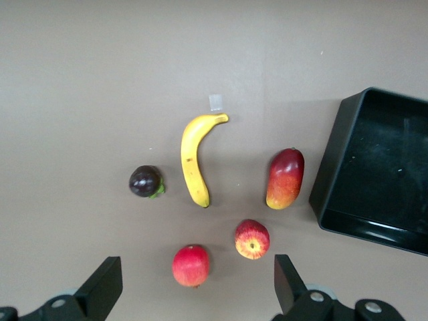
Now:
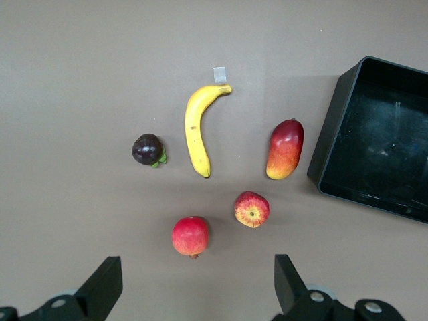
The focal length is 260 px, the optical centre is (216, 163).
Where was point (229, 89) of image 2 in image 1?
[226, 118]
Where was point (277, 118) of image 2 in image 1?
[277, 144]
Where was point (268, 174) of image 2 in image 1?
[268, 204]
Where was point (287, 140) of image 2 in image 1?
[286, 171]
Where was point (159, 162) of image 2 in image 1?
[157, 193]
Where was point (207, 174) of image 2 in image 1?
[206, 205]
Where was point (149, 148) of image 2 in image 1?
[145, 182]
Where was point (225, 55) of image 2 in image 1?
[221, 81]
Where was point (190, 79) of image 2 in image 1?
[186, 108]
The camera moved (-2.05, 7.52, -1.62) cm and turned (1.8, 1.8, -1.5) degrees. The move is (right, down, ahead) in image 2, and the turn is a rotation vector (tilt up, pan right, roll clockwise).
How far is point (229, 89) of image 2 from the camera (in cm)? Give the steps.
Same point in image 1: (226, 118)
Lens distortion: small
Without the rotation = (226, 118) rotated by (-1.8, -1.8, 1.5) degrees = (219, 127)
Parallax in y = 127 - 89 = 38 px
Pixels from centre = 127 - 163 = -36 px
Depth = (focal length * move down - pixels from centre * move ahead) / parallax = (260 * 7.52 - (-36) * (-1.62)) / 38 = (1955.2 - 58.32) / 38 = 1896.88 / 38 = 49.9 cm
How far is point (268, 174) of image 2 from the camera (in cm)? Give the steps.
Same point in image 1: (268, 204)
Lens distortion: small
Without the rotation = (268, 204) rotated by (-1.8, -1.8, 1.5) degrees = (259, 213)
Parallax in y = 213 - 174 = 39 px
Pixels from centre = 213 - 163 = 50 px
Depth = (focal length * move down - pixels from centre * move ahead) / parallax = (260 * 7.52 - 50 * (-1.62)) / 39 = (1955.2 - (-81)) / 39 = 2036.2 / 39 = 52.2 cm
